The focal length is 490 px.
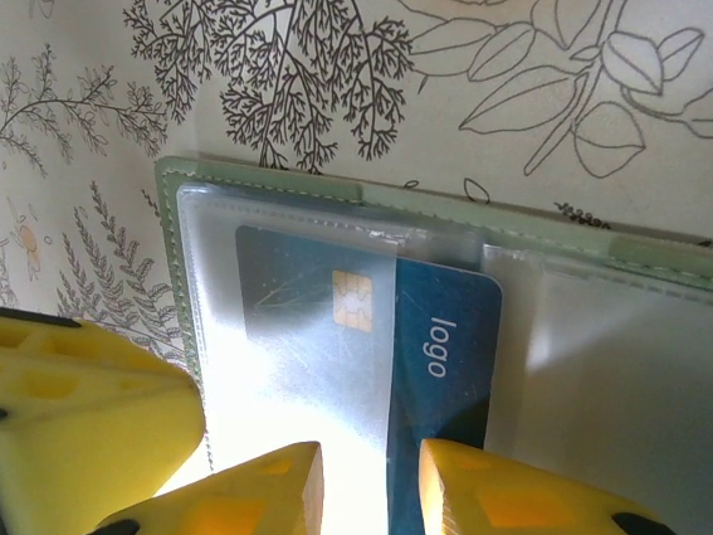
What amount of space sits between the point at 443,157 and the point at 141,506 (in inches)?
2.71

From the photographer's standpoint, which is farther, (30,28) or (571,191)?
(30,28)

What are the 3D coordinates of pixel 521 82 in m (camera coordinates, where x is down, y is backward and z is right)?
(-0.027, -0.070, 0.024)

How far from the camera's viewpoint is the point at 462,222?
7.9cm

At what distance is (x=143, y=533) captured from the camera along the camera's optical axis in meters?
0.06

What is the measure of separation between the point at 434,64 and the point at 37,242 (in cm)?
18.8

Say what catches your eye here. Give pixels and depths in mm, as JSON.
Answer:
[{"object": "blue credit card", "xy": [445, 339], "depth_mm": 82}]

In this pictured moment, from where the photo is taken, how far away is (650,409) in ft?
0.23

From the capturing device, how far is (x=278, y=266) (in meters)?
0.10

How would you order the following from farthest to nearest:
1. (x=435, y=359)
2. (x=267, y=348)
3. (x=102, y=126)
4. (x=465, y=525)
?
(x=102, y=126)
(x=267, y=348)
(x=435, y=359)
(x=465, y=525)

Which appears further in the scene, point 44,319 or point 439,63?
point 44,319

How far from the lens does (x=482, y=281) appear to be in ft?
0.25

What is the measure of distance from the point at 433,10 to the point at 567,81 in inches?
0.92

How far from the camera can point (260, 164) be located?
10.8 centimetres

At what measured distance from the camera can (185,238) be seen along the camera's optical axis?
0.12 m

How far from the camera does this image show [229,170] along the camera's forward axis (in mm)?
113

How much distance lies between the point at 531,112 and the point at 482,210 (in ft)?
0.05

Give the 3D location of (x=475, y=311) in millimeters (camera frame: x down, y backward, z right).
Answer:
(7, -77, 19)
